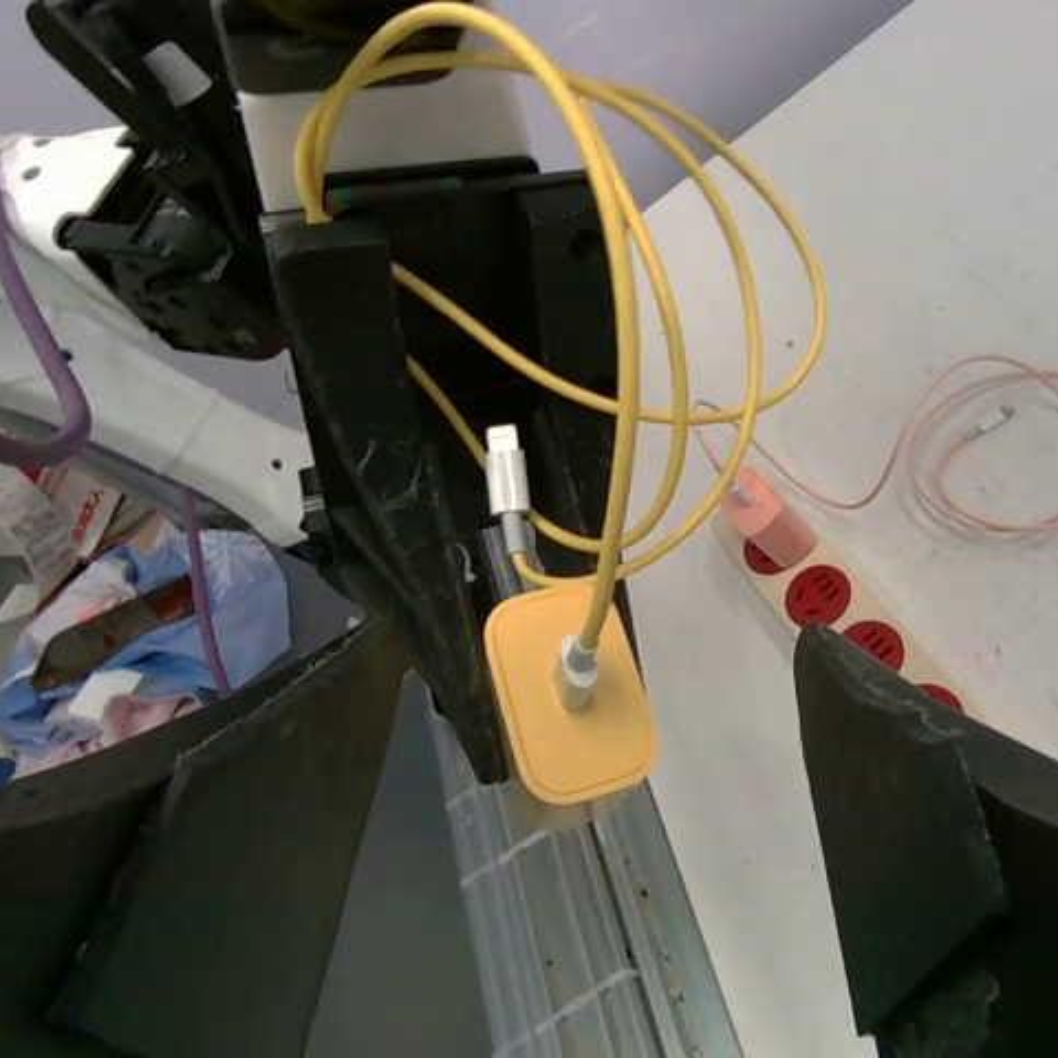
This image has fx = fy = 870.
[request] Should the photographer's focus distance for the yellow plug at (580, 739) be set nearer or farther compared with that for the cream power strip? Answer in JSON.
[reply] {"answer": "nearer"}
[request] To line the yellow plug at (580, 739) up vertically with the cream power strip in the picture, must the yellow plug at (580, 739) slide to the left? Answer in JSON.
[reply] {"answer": "no"}
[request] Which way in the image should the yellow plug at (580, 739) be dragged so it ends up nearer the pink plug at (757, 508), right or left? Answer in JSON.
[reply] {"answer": "right"}
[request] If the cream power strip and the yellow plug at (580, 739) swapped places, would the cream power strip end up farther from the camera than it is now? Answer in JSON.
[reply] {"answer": "no"}
